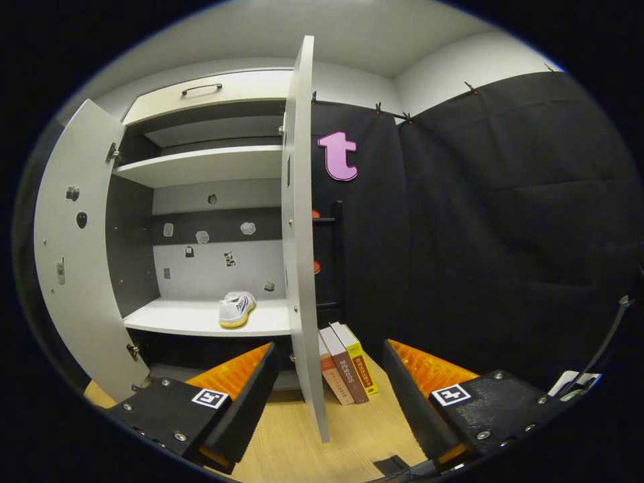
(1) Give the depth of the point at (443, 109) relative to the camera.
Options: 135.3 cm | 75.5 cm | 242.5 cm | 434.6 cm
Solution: 75.5 cm
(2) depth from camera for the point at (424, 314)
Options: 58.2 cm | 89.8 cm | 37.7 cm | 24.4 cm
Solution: 89.8 cm
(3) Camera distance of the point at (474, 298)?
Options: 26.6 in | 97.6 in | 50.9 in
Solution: 26.6 in
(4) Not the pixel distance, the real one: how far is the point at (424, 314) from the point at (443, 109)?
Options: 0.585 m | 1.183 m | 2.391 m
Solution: 1.183 m
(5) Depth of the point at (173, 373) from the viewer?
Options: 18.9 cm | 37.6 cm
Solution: 37.6 cm
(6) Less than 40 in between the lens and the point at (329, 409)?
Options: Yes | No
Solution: Yes
